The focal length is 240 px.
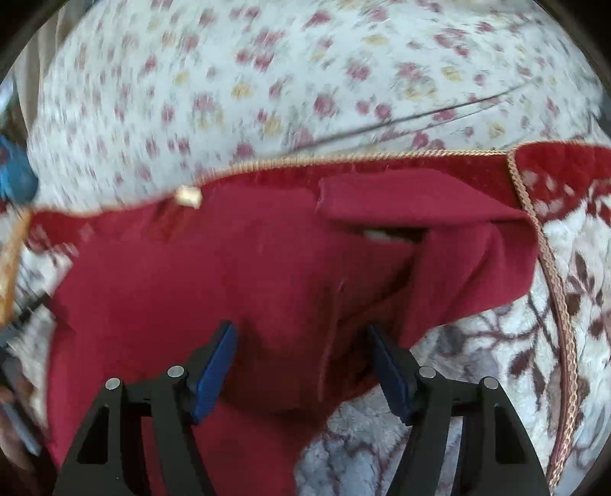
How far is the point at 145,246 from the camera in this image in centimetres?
21.2

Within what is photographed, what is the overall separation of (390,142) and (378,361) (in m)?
0.248

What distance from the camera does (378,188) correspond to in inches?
7.30

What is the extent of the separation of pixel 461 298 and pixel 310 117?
240 mm

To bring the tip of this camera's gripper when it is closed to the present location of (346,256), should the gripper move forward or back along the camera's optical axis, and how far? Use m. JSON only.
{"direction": "forward", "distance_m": 0.022}

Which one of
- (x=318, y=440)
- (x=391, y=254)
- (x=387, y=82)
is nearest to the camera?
(x=318, y=440)

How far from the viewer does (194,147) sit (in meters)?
0.273

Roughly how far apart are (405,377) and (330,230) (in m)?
0.118

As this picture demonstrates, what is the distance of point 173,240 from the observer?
20.9cm

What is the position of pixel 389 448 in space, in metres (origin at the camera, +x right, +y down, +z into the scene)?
(0.048, 0.102, 0.092)

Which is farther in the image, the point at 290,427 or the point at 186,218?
the point at 186,218

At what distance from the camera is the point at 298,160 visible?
0.883ft

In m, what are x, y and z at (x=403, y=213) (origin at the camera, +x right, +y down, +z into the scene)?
(0.074, -0.036, 0.157)

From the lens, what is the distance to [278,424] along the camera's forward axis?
0.108 m

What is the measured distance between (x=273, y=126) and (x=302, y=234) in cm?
16.6

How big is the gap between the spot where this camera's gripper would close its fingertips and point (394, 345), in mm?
55

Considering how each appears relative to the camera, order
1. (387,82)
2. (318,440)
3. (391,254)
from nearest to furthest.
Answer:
(318,440) → (391,254) → (387,82)

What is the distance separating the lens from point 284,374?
0.119 metres

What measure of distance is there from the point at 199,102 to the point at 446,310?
1.142ft

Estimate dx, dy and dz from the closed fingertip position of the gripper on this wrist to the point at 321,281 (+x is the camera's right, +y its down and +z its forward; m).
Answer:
(0.011, -0.025, 0.012)

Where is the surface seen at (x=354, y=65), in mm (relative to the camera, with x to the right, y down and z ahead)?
(61, -228, 194)

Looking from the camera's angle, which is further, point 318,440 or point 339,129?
point 339,129

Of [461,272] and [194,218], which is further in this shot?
[194,218]

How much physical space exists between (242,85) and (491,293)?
1.075 feet

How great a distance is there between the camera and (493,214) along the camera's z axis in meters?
0.140

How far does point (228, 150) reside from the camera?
0.274 metres

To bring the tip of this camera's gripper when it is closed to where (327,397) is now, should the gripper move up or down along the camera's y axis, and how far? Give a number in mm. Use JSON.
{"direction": "down", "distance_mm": 38}
